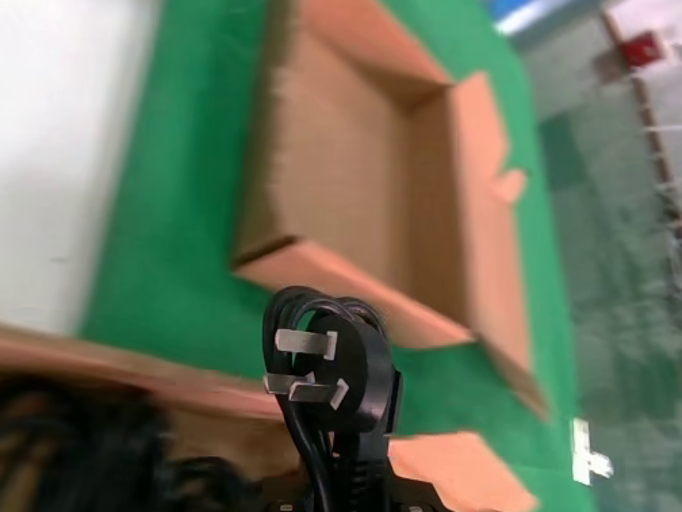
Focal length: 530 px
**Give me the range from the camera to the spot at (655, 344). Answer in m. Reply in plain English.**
The spot at (655, 344) sits about 3.87 m away.

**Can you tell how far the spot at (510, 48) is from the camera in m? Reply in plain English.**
0.85 m from the camera.

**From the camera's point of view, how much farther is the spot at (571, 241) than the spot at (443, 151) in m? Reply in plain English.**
Depth difference is 2.99 m.

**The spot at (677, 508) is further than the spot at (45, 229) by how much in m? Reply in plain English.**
Around 2.85 m, I think.

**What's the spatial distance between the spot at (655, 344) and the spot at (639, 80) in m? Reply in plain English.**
Around 3.36 m, point to point.

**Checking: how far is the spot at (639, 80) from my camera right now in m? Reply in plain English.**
Estimated at 5.86 m.

